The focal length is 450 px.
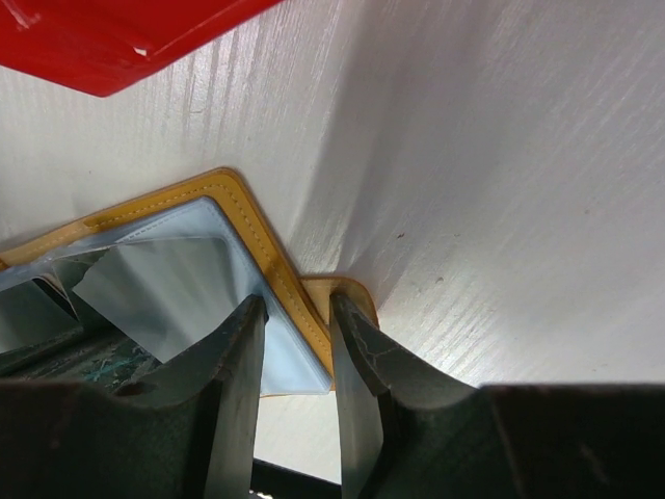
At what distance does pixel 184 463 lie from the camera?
2.09 inches

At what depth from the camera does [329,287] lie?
14.9cm

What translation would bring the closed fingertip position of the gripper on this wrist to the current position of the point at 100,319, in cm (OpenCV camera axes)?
(-7.2, 0.8, 0.8)

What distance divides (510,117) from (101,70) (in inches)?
3.45

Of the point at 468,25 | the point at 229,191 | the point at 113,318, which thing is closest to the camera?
the point at 468,25

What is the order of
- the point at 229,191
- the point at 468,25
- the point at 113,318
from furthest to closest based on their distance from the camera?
the point at 113,318
the point at 229,191
the point at 468,25

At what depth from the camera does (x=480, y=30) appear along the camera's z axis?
9.8 centimetres

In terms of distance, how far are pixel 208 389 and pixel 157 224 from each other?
0.083 metres

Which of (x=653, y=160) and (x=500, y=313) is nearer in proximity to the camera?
(x=653, y=160)

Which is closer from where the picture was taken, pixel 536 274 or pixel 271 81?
pixel 271 81

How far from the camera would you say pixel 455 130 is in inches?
4.38

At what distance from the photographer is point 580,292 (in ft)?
0.454

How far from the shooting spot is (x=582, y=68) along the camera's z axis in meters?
0.100

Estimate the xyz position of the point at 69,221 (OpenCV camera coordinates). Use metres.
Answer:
(-0.090, -0.009, 0.147)

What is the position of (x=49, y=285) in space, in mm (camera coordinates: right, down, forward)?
(-105, 13, 158)

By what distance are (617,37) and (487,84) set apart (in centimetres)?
2.5

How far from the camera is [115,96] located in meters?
0.116

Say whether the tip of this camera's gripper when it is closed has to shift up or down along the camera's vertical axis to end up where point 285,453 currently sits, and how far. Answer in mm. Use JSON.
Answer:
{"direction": "down", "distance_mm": 90}

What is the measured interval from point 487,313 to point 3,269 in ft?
0.580

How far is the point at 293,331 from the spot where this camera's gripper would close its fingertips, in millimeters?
21

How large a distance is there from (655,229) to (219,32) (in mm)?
118

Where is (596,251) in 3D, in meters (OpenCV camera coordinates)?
(0.072, 0.000, 0.128)

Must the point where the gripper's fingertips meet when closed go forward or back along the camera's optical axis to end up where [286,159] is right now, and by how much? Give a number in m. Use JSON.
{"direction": "back", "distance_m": 0.027}

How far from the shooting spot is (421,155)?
11.6 centimetres

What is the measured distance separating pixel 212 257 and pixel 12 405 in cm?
11.4

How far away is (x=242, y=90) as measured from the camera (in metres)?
0.111
